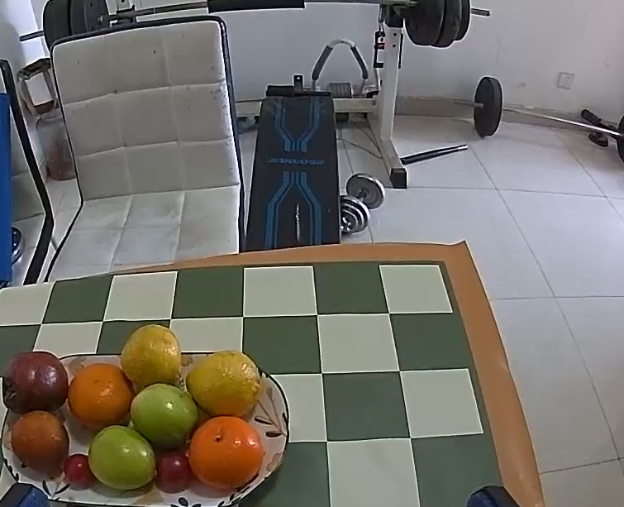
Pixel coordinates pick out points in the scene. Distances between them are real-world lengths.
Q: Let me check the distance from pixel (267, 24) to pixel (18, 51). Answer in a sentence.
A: The distance is about 3.4 ft.
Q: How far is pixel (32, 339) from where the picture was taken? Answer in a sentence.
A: Its depth is about 1.7 ft.
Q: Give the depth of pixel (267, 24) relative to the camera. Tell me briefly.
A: Approximately 6.7 ft.
